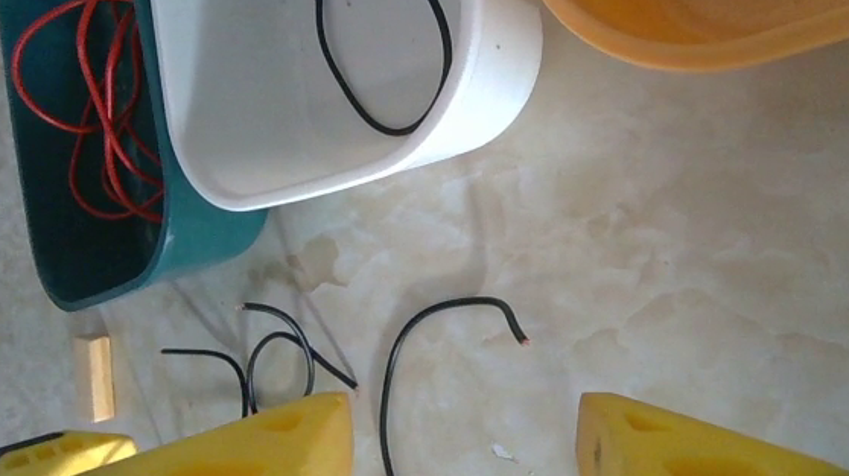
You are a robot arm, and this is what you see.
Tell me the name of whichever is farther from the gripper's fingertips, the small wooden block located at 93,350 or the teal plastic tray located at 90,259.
The small wooden block
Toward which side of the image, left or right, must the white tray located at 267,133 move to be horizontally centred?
Right
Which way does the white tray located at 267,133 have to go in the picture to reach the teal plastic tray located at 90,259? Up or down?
Down
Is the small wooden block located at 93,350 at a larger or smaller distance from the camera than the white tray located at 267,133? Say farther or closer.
Farther
